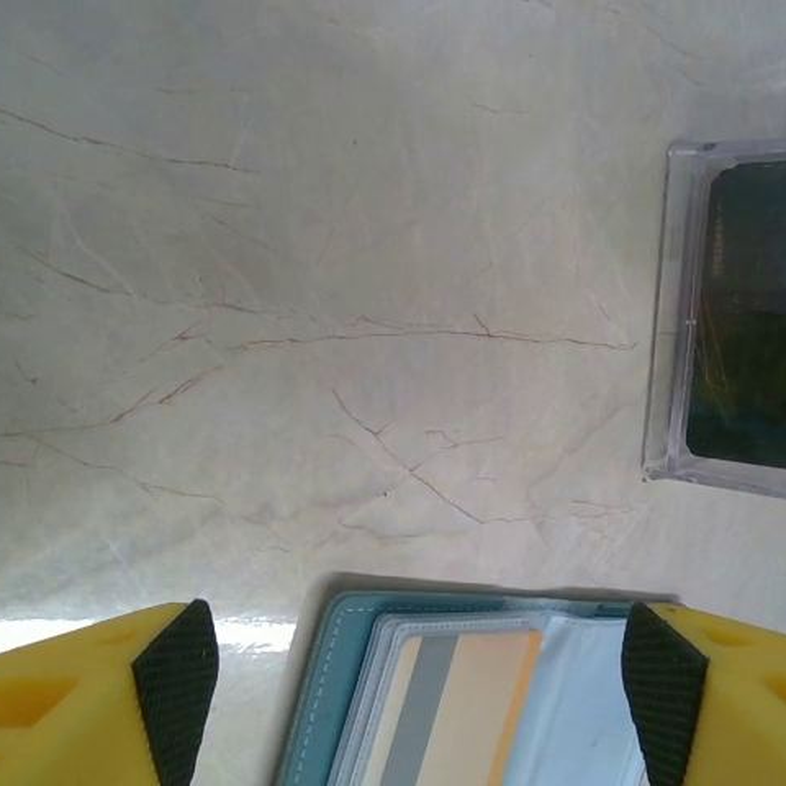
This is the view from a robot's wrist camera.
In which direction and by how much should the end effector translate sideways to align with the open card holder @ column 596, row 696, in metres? 0.059 m to the right
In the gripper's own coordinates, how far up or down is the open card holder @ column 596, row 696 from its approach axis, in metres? 0.107 m down
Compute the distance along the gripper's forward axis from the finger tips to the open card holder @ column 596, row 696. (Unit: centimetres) 7.6 cm
